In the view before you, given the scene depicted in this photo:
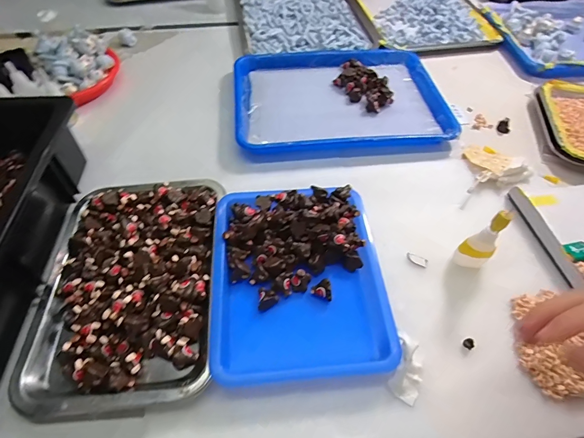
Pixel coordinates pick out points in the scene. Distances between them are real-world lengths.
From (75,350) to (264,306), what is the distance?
0.594 ft

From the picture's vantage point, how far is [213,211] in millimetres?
414

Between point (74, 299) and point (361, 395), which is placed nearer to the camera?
point (361, 395)

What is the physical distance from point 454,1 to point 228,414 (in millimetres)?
889

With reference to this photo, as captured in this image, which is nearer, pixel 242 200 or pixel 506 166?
pixel 242 200

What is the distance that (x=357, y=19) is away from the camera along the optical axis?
72.7 centimetres

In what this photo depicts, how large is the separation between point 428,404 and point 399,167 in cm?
29.7

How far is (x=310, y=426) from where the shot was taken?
1.000ft

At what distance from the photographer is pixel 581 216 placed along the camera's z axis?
44.3cm

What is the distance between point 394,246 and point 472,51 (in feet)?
1.677

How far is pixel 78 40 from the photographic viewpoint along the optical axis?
22.58 inches

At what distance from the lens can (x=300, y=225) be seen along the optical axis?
1.275 feet

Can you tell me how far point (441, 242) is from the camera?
1.357 ft

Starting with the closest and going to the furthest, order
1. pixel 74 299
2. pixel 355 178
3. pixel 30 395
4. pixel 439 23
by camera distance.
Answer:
pixel 30 395 → pixel 74 299 → pixel 355 178 → pixel 439 23

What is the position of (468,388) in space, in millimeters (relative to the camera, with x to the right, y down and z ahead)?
(161, 154, 314)

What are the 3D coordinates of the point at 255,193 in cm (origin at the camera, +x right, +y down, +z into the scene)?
(-4.5, -3.1, 41.9)

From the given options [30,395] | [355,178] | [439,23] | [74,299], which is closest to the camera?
[30,395]

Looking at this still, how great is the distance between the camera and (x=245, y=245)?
38.4 centimetres

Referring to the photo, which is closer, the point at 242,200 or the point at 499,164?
the point at 242,200

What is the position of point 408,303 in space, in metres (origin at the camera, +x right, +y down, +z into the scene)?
(0.122, 0.089, 0.360)

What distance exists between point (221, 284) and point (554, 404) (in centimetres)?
32.7

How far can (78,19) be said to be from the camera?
0.714m

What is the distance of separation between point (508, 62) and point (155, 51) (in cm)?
66.9
